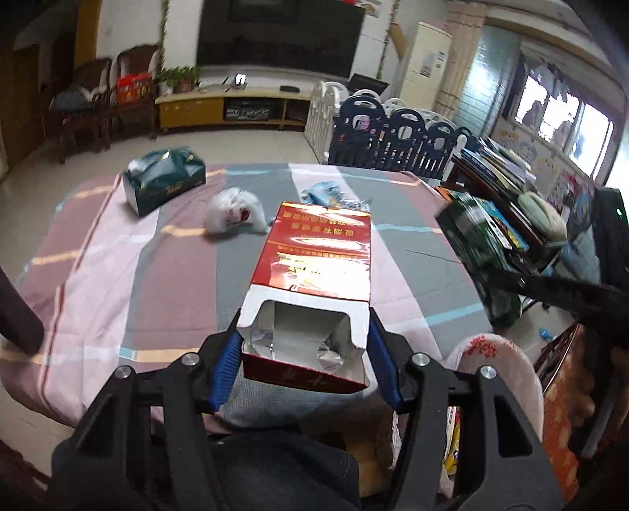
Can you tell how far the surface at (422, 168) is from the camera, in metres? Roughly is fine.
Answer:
Its depth is about 1.78 m.
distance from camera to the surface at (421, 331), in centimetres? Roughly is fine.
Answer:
Depth: 30 cm.
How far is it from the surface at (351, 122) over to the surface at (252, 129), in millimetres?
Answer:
Looks like 1114 mm.
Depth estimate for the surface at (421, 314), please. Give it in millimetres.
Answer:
About 317 mm from the camera.
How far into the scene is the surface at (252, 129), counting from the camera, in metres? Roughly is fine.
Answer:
2.10 m, roughly.
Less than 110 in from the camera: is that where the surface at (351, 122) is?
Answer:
yes
